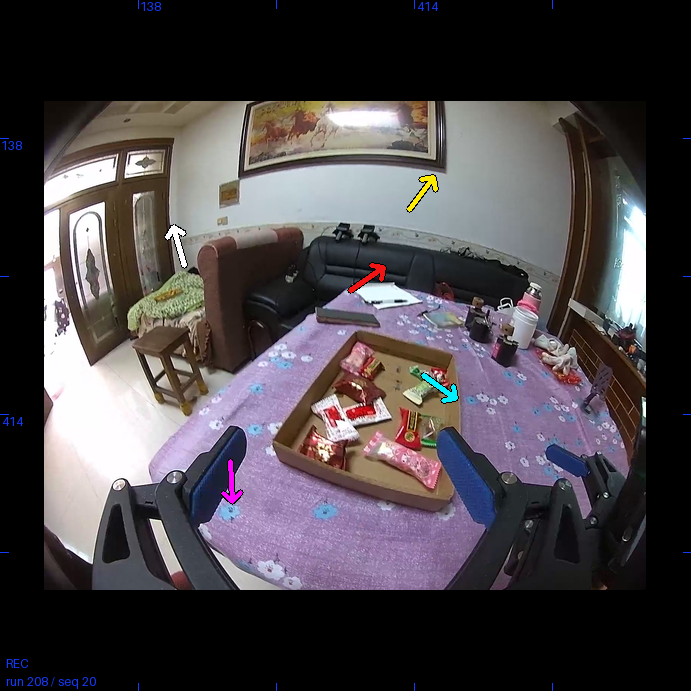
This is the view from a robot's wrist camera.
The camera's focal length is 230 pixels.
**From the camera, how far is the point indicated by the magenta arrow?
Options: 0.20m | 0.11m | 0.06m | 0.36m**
0.20m

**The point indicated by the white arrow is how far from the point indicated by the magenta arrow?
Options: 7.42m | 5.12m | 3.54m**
3.54m

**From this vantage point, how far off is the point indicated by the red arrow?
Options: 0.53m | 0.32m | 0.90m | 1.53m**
1.53m

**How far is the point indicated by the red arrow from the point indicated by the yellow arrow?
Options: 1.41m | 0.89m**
0.89m

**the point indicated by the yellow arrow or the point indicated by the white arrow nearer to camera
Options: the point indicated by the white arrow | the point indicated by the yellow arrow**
the point indicated by the yellow arrow

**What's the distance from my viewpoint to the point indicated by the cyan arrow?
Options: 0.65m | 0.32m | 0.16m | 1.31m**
0.32m

